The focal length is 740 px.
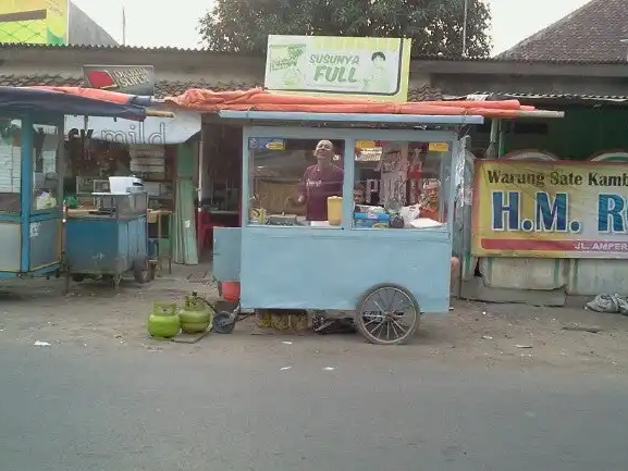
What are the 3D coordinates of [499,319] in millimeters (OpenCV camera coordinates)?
(2192, 993, 8740)

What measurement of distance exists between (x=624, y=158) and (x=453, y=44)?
33.6 ft

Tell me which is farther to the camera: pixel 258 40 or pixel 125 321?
pixel 258 40

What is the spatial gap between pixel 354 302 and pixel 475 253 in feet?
8.99

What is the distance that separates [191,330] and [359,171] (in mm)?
2288

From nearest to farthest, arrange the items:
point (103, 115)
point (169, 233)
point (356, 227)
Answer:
point (356, 227)
point (103, 115)
point (169, 233)

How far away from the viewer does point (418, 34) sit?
17980 millimetres

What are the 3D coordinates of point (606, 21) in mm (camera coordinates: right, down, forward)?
(9473, -6938, 23846)

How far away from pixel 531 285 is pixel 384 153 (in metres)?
3.37

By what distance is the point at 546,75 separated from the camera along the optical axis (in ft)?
42.7

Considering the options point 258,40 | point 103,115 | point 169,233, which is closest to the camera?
point 103,115

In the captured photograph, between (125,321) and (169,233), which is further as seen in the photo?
(169,233)

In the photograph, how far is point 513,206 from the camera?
31.0 feet

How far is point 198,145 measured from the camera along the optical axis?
40.3 ft

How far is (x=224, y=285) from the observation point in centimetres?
777

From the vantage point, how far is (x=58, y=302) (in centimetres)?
896

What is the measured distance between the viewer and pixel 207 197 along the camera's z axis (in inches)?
502

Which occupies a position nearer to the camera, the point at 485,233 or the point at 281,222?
the point at 281,222

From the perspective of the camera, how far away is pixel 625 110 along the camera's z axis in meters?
11.6

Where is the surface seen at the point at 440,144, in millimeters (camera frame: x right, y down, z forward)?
(1235, -894, 7221)

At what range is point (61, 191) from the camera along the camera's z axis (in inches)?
370

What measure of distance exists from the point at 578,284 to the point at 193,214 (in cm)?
616

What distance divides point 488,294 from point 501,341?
1.92 meters
